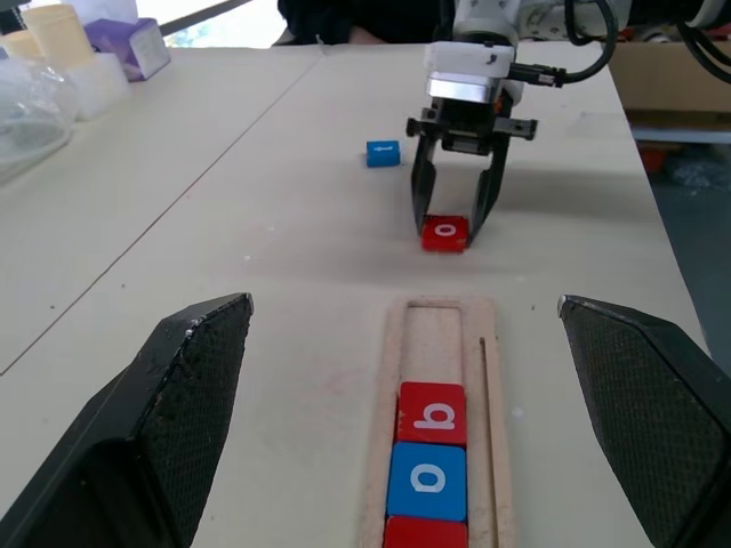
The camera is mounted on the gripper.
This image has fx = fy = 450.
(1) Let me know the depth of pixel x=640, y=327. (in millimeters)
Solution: 75mm
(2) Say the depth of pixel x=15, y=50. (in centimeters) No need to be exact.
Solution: 47cm
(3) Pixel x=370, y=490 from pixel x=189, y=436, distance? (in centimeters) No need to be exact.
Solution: 14cm
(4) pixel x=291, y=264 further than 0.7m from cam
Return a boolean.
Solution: False
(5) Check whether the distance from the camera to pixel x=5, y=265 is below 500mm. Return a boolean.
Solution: True
